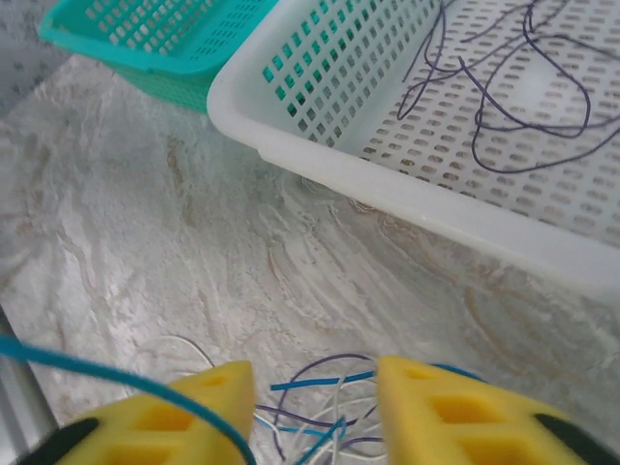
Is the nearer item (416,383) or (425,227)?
(416,383)

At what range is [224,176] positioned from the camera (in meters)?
0.327

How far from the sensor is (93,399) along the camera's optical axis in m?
0.264

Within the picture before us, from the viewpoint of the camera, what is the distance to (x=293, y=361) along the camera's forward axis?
0.760 feet

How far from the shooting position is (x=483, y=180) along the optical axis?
0.789ft

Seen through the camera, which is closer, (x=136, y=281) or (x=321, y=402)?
(x=321, y=402)

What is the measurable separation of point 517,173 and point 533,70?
0.298 feet

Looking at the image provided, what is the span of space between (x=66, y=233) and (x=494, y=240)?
0.377 meters

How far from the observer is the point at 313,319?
0.241 meters

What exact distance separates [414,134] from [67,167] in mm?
369

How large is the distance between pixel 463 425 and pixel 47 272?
0.386m

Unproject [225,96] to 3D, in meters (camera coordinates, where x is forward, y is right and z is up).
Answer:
(0.203, -0.046, 0.074)

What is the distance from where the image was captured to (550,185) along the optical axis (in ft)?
0.739

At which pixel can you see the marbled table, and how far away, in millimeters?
[144,223], 331 millimeters

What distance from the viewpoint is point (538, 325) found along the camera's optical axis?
0.199m

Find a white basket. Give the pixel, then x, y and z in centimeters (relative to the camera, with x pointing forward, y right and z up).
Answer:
(387, 184), at (14.4, 2.9, 1.8)

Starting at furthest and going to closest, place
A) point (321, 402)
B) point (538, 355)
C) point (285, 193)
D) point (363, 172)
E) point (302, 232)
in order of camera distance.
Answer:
1. point (285, 193)
2. point (302, 232)
3. point (321, 402)
4. point (538, 355)
5. point (363, 172)

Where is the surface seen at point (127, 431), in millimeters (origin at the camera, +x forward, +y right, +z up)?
(61, -30, -32)

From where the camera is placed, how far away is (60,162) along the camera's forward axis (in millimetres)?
420
